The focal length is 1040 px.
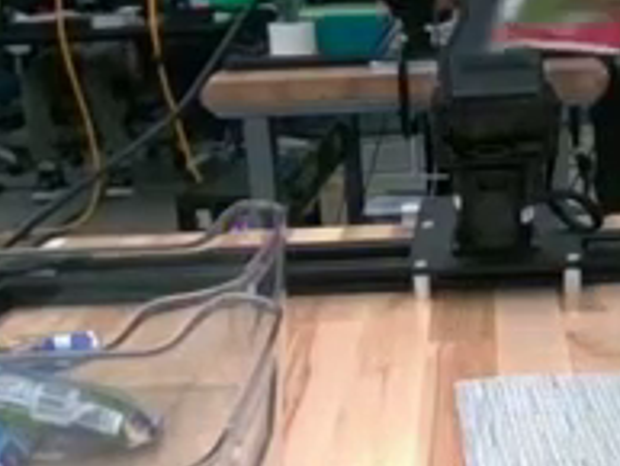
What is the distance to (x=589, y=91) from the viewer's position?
689mm

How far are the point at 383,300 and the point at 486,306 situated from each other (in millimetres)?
77

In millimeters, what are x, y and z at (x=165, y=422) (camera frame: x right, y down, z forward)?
(-77, 105, 582)

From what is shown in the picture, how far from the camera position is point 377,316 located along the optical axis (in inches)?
27.84

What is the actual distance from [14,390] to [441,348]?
9.84 inches

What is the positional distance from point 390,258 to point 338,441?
269 millimetres

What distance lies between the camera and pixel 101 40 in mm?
3637

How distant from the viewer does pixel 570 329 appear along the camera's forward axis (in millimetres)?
652

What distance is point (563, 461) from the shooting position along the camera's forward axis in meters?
0.489

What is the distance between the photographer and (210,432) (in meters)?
0.565

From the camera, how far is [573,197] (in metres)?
0.745

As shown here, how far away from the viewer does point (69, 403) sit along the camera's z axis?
587 mm

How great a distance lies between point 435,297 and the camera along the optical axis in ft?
2.423

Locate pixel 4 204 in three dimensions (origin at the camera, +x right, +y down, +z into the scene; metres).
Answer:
(-1.053, -0.087, 3.891)

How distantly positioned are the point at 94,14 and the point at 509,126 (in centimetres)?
319.7

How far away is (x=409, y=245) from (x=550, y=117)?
0.159 m

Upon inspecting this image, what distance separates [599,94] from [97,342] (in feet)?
1.233

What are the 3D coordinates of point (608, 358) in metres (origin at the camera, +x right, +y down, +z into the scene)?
(0.179, 0.074, 0.600)
